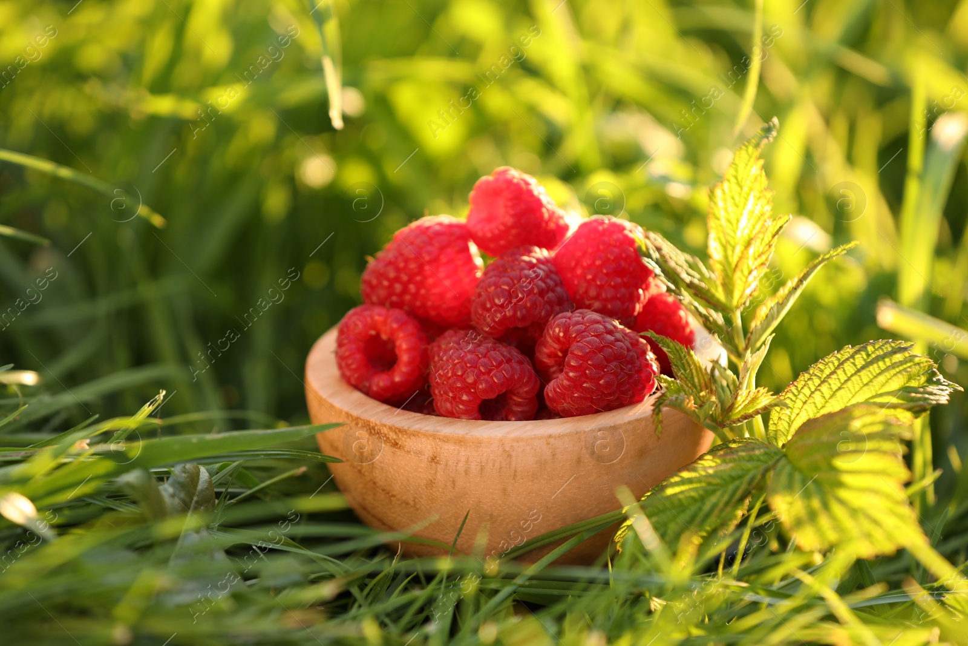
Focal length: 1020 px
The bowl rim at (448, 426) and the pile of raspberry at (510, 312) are 2.7 centimetres apart.
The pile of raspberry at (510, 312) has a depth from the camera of 20.6 centimetres.
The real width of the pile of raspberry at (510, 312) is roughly 7.3 centimetres.
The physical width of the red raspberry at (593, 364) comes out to 2.0 centimetres.
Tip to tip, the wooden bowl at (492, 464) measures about 7.6 centimetres.
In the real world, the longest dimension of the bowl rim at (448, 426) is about 8.4 centimetres.
